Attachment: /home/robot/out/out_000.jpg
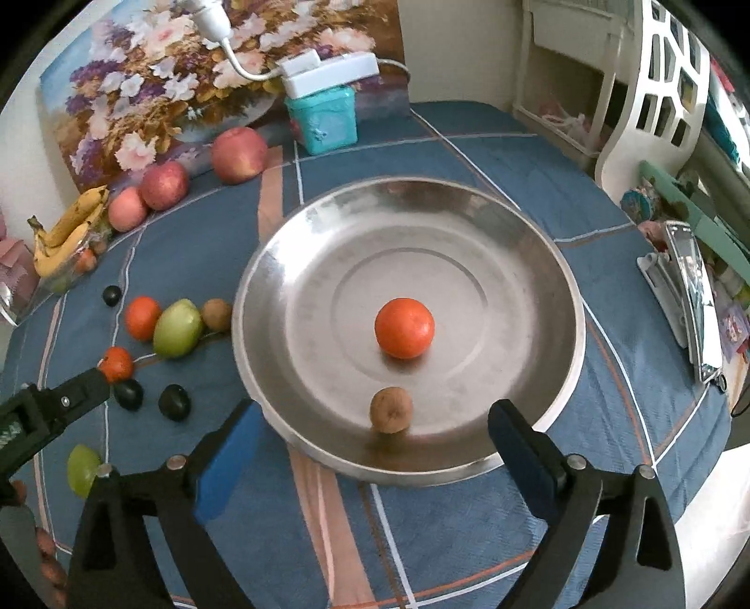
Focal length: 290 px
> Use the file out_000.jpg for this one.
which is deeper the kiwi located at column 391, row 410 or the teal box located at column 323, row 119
the teal box
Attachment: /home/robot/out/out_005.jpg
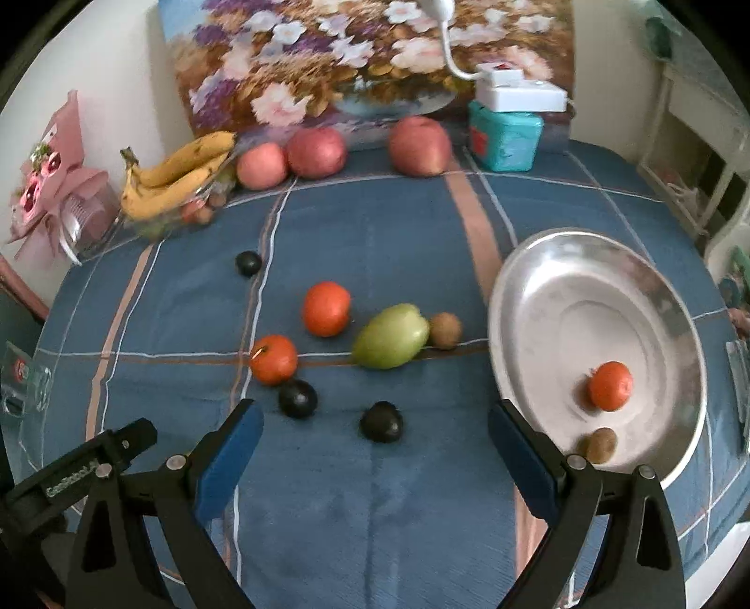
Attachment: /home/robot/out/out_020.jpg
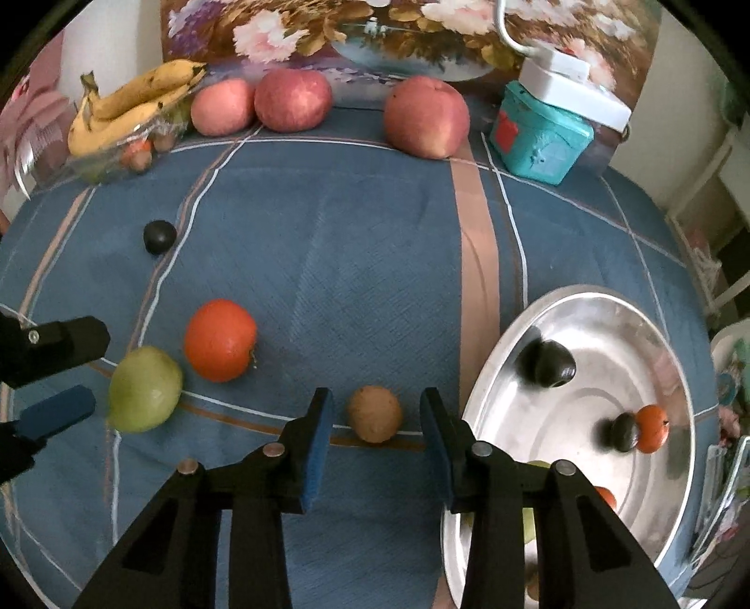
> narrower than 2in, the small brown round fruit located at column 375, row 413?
yes
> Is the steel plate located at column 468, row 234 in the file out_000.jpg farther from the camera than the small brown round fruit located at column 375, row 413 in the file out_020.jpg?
yes
